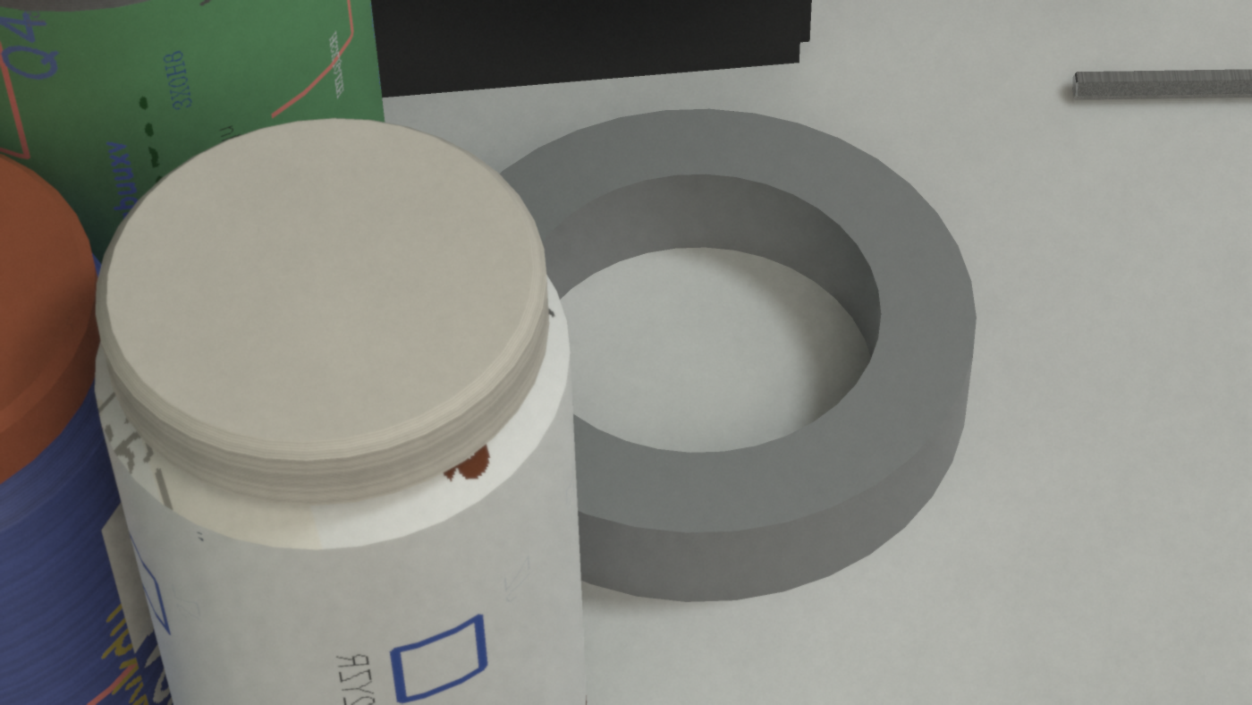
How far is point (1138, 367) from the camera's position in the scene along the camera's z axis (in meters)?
0.612

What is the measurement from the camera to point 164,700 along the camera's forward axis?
52.9 centimetres

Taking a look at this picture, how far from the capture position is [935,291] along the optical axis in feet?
1.950

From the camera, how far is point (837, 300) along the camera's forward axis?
624 millimetres

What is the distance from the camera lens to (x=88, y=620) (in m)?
0.490

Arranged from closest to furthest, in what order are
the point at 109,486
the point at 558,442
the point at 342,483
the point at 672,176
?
the point at 342,483
the point at 558,442
the point at 109,486
the point at 672,176

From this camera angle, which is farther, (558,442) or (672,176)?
(672,176)

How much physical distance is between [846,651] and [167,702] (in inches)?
5.30

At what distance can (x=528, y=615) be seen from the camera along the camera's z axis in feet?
1.517

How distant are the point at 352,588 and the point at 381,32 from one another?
0.804 feet

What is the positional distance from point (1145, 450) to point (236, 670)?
22.5 cm

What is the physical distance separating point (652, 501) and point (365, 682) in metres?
0.121

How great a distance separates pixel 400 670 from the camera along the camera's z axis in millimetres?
451

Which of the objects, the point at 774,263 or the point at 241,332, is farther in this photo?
the point at 774,263

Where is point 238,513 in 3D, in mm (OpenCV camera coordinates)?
(-58, 24, 424)

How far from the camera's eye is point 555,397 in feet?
1.442

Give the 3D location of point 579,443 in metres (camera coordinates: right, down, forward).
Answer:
(-0.009, 0.018, 0.570)

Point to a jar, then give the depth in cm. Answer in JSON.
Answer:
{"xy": [344, 425], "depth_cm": 41.2}
